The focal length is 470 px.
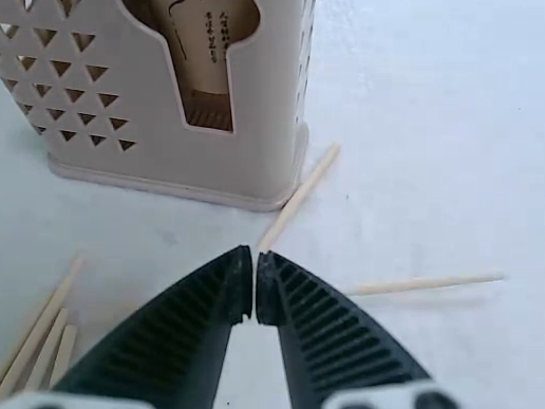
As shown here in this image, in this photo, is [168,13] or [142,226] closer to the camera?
[168,13]

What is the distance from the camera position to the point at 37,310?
225mm

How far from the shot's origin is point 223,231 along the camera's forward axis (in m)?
0.25

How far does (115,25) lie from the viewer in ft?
0.55

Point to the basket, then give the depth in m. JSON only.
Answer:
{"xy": [148, 76], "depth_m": 0.186}

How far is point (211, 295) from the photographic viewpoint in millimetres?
114

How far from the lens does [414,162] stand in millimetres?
270

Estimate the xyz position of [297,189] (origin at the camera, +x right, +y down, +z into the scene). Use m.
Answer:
(0.013, -0.008, 0.257)

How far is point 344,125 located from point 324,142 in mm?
19

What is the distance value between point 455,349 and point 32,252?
0.678ft

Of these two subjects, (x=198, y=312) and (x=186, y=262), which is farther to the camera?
(x=186, y=262)

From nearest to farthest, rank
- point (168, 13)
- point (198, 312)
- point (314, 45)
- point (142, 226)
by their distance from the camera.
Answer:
point (198, 312), point (168, 13), point (142, 226), point (314, 45)

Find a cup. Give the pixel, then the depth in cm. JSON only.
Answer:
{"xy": [194, 33], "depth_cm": 16.6}

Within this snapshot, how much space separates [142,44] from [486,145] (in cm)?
20.3

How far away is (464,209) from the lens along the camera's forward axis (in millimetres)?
252

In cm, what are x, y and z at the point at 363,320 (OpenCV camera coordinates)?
(1.9, 2.4, 10.0)

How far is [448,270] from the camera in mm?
232

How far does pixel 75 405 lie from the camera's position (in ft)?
0.24
